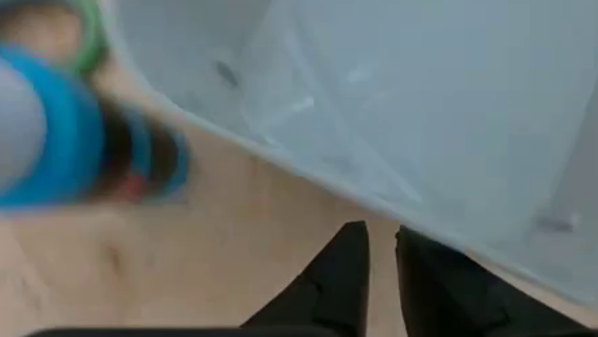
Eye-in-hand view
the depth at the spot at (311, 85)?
Roughly 17.4 centimetres from the viewpoint.
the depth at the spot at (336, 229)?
Roughly 17.3 centimetres from the viewpoint.
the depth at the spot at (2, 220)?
Roughly 18.3 centimetres from the viewpoint.
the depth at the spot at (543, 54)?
Roughly 16.8 centimetres from the viewpoint.
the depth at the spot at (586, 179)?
Roughly 15.7 centimetres from the viewpoint.
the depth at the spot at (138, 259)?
Roughly 17.7 centimetres from the viewpoint.
